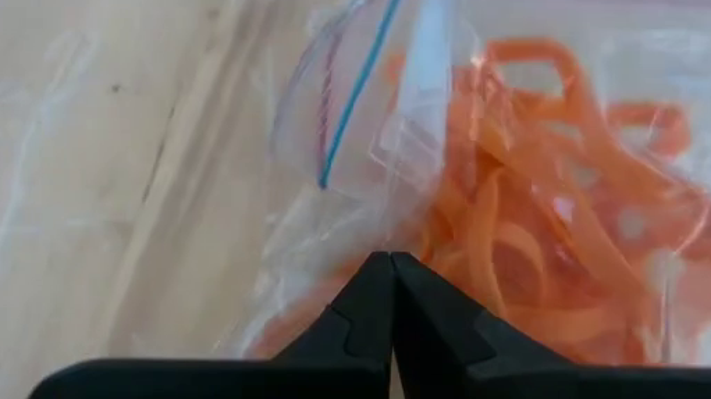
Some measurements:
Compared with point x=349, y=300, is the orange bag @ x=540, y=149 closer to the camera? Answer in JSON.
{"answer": false}

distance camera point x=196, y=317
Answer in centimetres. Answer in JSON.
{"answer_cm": 11.2}

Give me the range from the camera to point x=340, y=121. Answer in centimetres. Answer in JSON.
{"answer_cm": 13.3}

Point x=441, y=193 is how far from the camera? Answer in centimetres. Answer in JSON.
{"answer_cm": 12.1}

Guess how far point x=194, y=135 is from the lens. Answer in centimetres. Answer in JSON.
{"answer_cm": 13.0}

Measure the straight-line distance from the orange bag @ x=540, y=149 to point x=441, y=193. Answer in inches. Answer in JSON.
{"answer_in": 1.2}

